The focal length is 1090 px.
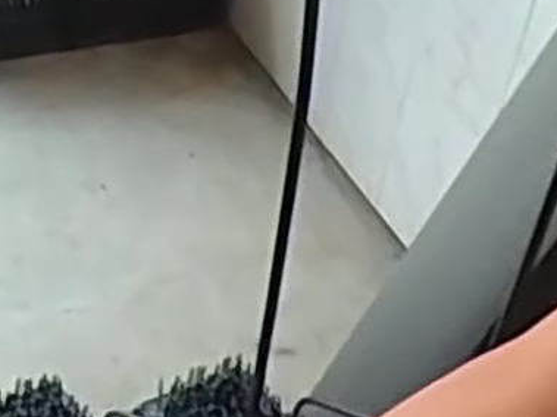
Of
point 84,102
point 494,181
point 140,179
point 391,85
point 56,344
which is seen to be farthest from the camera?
point 84,102

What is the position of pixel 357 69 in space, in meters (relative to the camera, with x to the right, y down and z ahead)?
(0.102, -0.182, 1.445)

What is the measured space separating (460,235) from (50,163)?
0.705 meters

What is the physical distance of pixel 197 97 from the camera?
182.3 centimetres

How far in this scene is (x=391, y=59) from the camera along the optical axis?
144.2cm

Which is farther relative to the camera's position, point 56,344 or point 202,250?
point 202,250

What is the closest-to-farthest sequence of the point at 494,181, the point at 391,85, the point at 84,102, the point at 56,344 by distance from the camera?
the point at 494,181 → the point at 56,344 → the point at 391,85 → the point at 84,102

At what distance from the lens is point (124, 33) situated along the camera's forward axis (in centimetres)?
198.8

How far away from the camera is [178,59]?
6.108 feet

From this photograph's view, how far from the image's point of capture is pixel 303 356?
53.91 inches

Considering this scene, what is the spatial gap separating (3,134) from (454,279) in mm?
810

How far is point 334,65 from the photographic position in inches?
56.38

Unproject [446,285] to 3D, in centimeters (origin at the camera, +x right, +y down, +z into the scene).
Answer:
(17.6, 8.2, 118.5)

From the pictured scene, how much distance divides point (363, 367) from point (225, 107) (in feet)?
2.464

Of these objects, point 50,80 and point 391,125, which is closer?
point 391,125

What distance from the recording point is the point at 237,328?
54.42 inches

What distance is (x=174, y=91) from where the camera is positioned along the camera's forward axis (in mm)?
1840

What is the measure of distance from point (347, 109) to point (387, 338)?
397 millimetres

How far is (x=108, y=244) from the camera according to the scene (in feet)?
4.952

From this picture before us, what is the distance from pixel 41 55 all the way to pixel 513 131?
0.954 metres

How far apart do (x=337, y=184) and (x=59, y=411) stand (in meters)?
0.685

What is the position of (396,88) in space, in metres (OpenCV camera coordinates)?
(0.154, -0.158, 1.466)

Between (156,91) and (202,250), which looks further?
(156,91)
